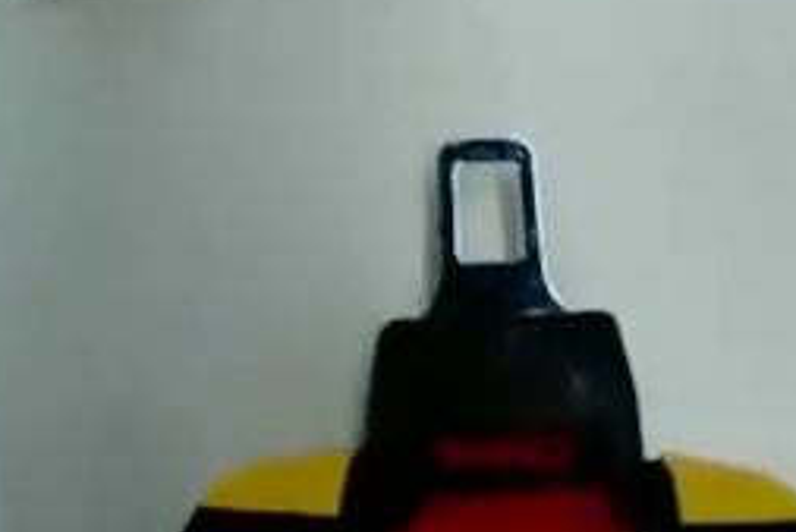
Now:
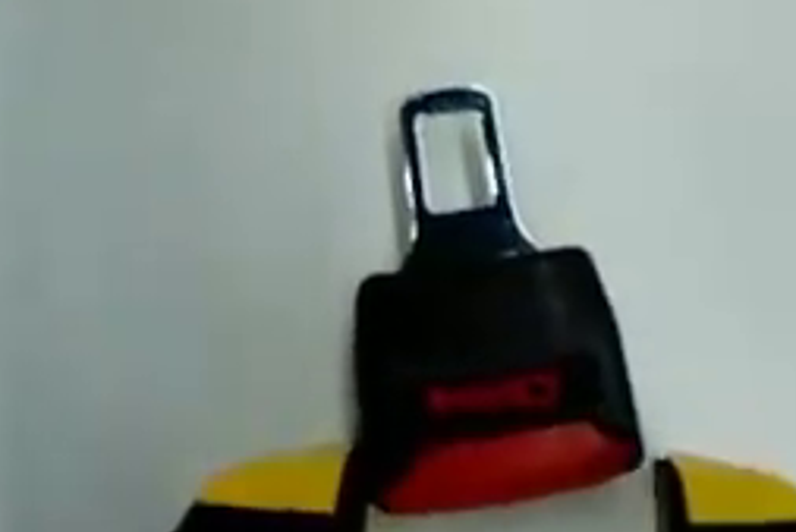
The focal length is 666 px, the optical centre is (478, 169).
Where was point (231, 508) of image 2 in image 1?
on the gripper
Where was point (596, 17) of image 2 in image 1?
[616, 99]
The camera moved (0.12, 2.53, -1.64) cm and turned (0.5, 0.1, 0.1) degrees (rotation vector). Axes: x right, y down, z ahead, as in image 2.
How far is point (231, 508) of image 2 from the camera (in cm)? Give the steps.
Same point in image 1: it moves with the camera, so can't triangulate
Estimated depth ≈ 8.1 cm
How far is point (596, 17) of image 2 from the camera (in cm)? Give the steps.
Same point in image 1: (616, 99)
Lens distortion: small
Corrected for the turn = (616, 99) rotated by (-0.5, -0.1, -0.1) degrees = (615, 105)
Shift in y = 105 − 17 = 88 px
Pixels from centre = 105 − 169 = -64 px
Depth = (focal length × move down − pixels from centre × move ahead) ÷ shift = (666 × 2.53 − (-64) × (-1.64)) ÷ 88 = (1684.98 − 104.96) ÷ 88 = 1580.02 ÷ 88 = 18.0 cm
